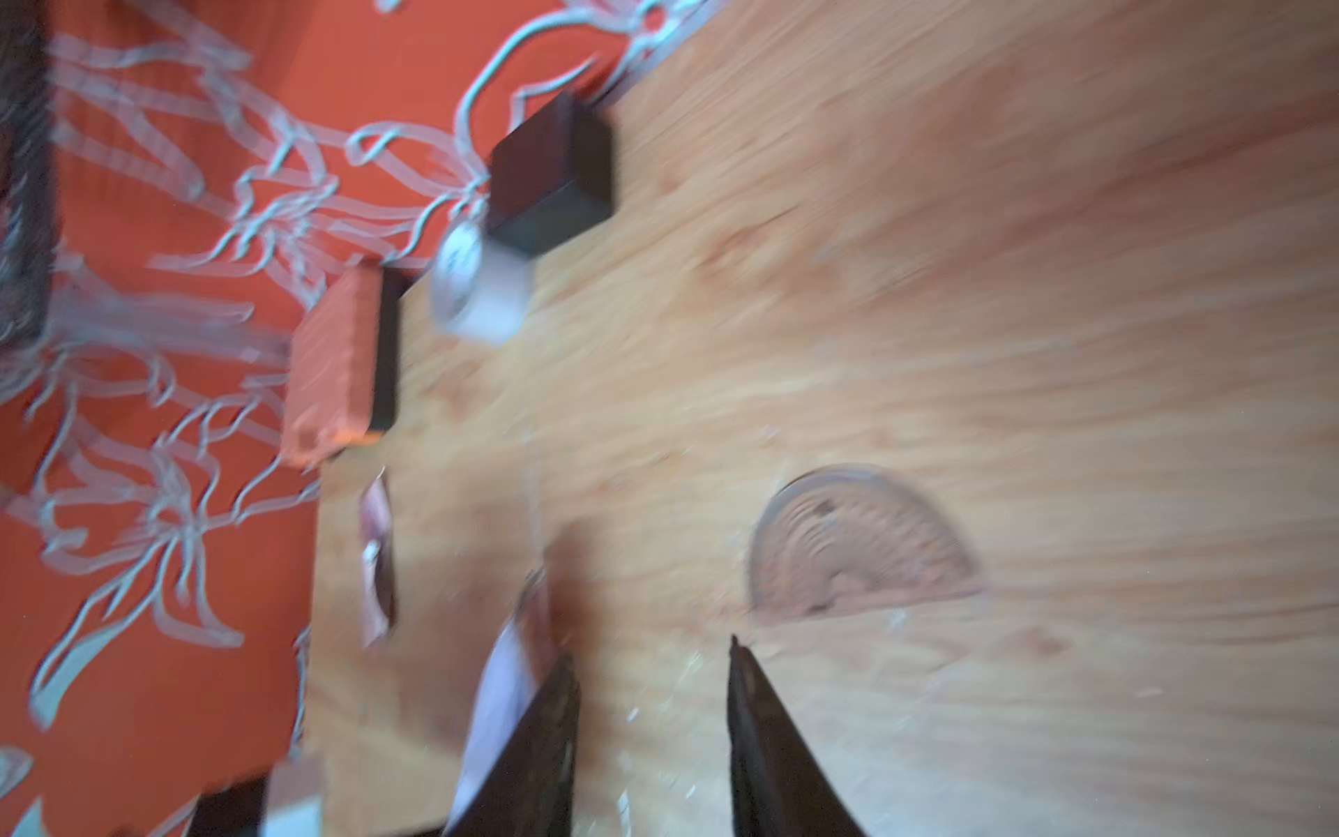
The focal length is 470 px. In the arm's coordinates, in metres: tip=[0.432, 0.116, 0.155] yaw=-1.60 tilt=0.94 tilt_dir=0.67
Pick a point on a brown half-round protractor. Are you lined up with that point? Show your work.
Brown half-round protractor: pixel (862, 550)
Where the gripper would land if lowered vertically: (876, 591)
Offset right in the image ≈ -0.004 m
Offset up in the image ≈ 0.015 m
Image right, in the arm's axes = (cos(yaw), sin(yaw)) = (cos(-1.60), sin(-1.60)) = (-0.029, -1.000)
Image up, in the arm's axes = (-sin(yaw), cos(yaw)) = (1.000, -0.029)
Move = offset right × image right + offset up × image up = -0.004 × (-0.029, -1.000) + 0.015 × (1.000, -0.029) = (0.015, 0.004) m
Target = tip + move = (0.432, 0.116) + (0.015, 0.004) = (0.447, 0.120) m
Length of the move = √(0.015² + 0.004²) = 0.016 m
Lined up (within 0.02 m)? 0.016 < 0.02, so yes
